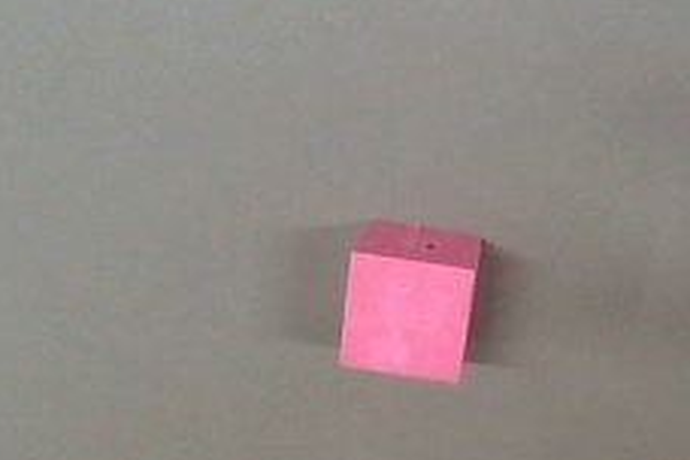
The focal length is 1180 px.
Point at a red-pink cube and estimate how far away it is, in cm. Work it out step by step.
Location: (413, 273)
Endpoints: (398, 372), (419, 225)
Size in pixels = √((419 - 398)² + (372 - 225)²) = 148 px
Physical size ≈ 7.7 cm
Depth = focal length × physical size / size in pixels = 1180 × 7.7 / 148 = 61.4 cm
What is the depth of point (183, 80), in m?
0.60
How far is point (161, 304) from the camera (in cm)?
63.0
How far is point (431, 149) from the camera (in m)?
0.61
